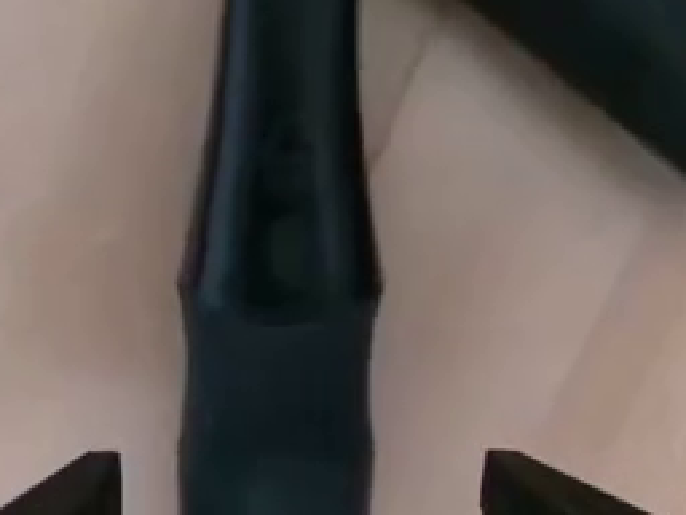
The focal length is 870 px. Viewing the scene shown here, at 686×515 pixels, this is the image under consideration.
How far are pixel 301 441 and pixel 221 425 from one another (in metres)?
0.011

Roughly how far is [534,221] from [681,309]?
0.104ft

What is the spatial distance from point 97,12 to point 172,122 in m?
0.019

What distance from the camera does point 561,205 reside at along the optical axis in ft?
0.480

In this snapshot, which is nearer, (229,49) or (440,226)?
(229,49)

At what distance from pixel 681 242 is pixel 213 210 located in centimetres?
8.3

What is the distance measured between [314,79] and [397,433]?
6.5 cm

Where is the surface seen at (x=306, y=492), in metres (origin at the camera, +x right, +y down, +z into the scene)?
(-0.005, 0.033, 0.122)

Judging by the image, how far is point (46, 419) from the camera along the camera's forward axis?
0.434ft

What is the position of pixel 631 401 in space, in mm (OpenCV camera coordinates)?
(49, 25, 156)

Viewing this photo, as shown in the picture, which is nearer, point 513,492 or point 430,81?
point 513,492

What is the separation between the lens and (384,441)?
5.76 inches

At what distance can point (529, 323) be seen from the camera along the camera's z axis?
0.487 feet

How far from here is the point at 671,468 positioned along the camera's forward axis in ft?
0.525

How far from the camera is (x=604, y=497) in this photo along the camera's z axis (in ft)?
0.291

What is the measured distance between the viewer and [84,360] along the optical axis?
132 mm

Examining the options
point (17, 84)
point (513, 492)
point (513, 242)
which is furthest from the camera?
point (513, 242)

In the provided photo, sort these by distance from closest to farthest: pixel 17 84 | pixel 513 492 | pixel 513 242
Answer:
pixel 513 492 < pixel 17 84 < pixel 513 242

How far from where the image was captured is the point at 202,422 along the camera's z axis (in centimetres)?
11.9

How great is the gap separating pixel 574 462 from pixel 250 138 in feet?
0.282

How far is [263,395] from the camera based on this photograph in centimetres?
11.6

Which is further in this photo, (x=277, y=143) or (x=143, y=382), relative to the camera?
(x=143, y=382)

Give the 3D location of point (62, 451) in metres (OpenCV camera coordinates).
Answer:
(-0.045, 0.031, 0.134)
